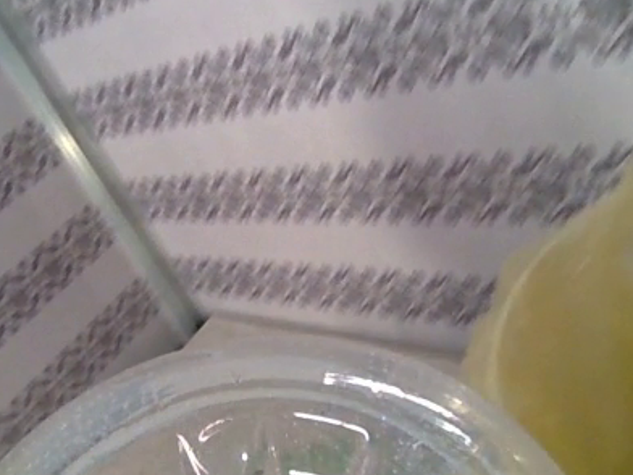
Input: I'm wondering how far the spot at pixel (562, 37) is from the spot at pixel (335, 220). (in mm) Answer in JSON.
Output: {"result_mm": 296}
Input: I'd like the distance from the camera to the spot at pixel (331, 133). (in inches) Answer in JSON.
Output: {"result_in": 23.7}
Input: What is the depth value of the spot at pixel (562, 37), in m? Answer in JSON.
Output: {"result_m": 0.443}
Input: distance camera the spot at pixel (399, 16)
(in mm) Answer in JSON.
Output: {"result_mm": 493}
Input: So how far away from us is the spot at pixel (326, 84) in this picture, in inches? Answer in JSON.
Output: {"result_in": 22.4}
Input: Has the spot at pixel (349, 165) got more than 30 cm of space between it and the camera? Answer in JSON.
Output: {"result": true}
